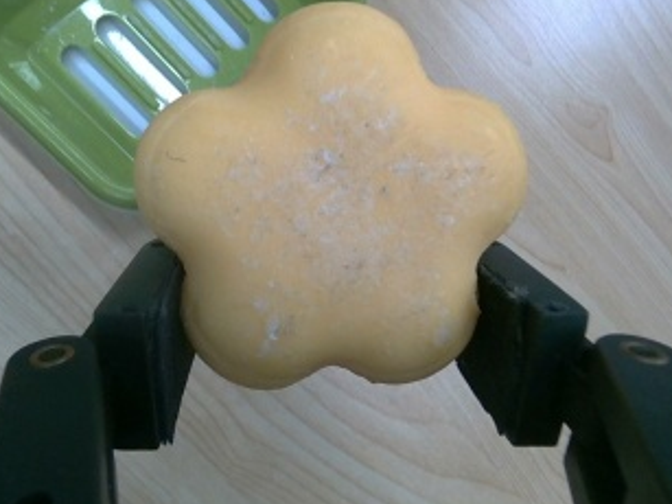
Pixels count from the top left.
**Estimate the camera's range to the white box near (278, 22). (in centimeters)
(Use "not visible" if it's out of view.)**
not visible

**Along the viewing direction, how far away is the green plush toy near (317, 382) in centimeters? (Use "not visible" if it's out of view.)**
not visible

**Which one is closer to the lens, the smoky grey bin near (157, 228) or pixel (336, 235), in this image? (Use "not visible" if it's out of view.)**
not visible

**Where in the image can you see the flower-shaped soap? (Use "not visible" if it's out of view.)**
(333, 196)

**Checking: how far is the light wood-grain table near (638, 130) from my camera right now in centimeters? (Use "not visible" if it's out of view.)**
25.3

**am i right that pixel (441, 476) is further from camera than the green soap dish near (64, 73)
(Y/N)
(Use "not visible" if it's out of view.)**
Y

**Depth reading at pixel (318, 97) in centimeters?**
6.8

